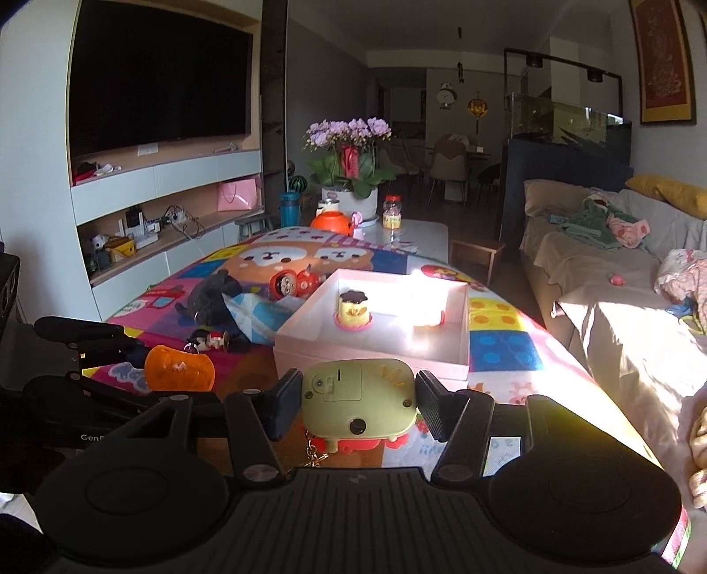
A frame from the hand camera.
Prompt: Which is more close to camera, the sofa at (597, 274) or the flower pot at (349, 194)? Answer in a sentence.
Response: Out of the sofa at (597, 274) and the flower pot at (349, 194), closest to the camera is the sofa.

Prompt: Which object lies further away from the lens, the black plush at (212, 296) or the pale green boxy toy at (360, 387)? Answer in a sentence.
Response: Between the pale green boxy toy at (360, 387) and the black plush at (212, 296), the one that lies farther from the camera is the black plush.

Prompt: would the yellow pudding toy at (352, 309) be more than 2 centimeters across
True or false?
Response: True

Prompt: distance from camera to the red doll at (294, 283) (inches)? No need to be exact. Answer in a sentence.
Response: The red doll at (294, 283) has a depth from the camera of 21 inches.

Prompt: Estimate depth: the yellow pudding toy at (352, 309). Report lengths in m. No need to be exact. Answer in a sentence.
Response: From the viewpoint of this photo, the yellow pudding toy at (352, 309) is 0.46 meters away.

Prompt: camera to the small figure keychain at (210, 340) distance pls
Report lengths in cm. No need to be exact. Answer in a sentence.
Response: In this image, the depth of the small figure keychain at (210, 340) is roughly 40 centimeters.

